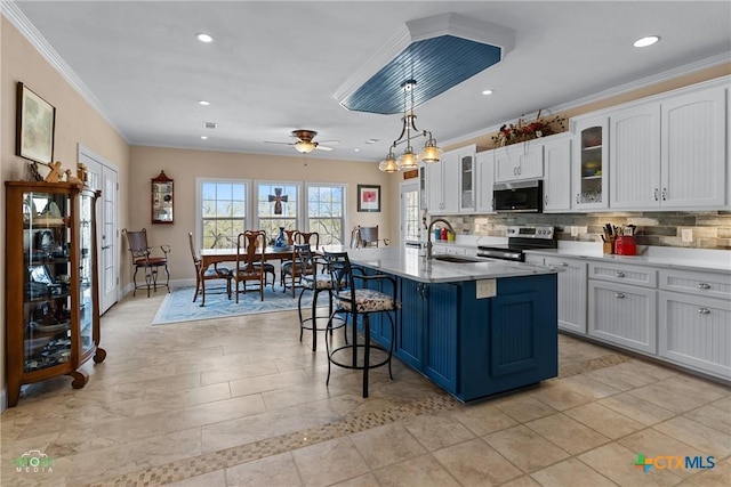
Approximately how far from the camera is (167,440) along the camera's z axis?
2.15 meters

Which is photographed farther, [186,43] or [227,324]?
[227,324]

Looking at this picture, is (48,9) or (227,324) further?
(227,324)

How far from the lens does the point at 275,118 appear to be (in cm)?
514

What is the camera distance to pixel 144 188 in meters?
6.82

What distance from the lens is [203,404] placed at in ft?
8.48

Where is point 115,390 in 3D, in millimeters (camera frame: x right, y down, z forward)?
(-1838, 1085, 2789)

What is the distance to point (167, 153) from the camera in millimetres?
6965

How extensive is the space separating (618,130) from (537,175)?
1.03 m

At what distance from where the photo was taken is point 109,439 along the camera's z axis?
85.4 inches

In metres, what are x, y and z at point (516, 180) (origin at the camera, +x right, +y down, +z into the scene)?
(1.98, -0.82, 4.95)

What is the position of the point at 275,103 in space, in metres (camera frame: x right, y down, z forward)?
(-1.07, -1.67, 4.50)

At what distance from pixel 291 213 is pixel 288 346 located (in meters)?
4.59

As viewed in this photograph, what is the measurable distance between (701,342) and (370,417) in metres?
2.64

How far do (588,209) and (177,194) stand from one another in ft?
21.7

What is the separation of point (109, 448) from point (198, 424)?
453mm

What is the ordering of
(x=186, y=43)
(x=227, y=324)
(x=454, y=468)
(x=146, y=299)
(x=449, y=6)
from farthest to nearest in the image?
1. (x=146, y=299)
2. (x=227, y=324)
3. (x=186, y=43)
4. (x=449, y=6)
5. (x=454, y=468)

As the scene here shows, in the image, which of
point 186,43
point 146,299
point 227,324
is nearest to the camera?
point 186,43

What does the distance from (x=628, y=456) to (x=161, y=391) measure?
2981mm

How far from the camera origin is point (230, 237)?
24.6 ft

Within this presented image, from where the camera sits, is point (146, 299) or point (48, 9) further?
point (146, 299)

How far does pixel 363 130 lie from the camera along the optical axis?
590 centimetres

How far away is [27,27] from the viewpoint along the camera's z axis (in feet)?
8.97
